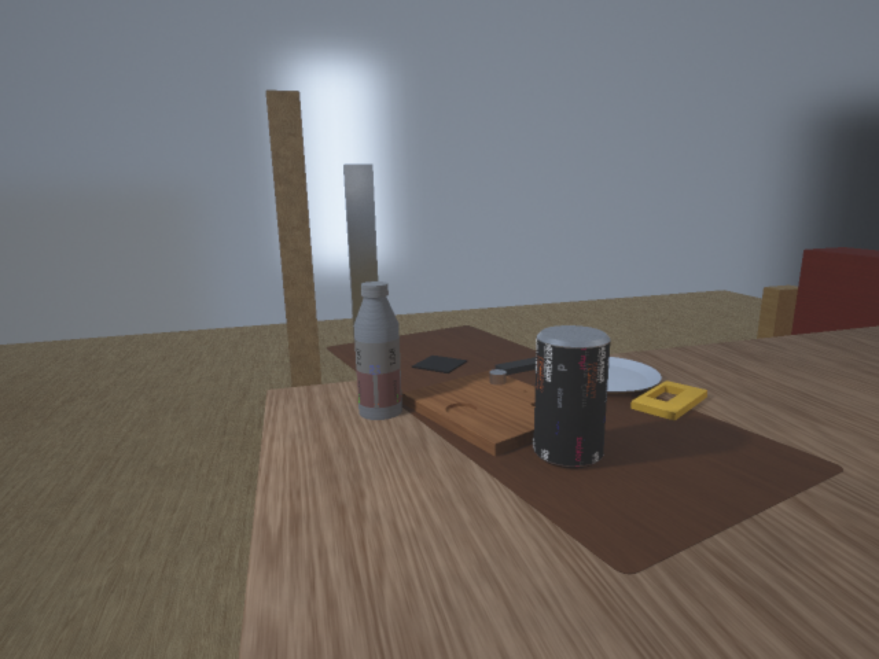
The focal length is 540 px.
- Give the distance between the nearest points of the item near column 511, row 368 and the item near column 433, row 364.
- 5.4 cm.
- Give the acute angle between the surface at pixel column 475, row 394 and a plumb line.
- 90 deg.
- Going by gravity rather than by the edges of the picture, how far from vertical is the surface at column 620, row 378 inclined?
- 90 deg.
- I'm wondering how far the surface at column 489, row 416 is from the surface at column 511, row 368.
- 18.3 cm.
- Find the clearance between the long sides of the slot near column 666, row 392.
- 2.6 cm.
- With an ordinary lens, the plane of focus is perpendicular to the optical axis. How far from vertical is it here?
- 14 deg.
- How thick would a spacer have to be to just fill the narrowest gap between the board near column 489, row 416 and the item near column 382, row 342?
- 0.7 cm.
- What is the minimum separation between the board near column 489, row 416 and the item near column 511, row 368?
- 2.4 cm.
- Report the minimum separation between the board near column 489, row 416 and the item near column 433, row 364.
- 5.4 cm.
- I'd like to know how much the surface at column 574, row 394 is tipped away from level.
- 90 deg.
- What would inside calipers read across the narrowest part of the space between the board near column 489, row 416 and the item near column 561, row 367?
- 0.6 cm.
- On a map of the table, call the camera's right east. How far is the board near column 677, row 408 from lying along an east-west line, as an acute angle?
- 45 deg.
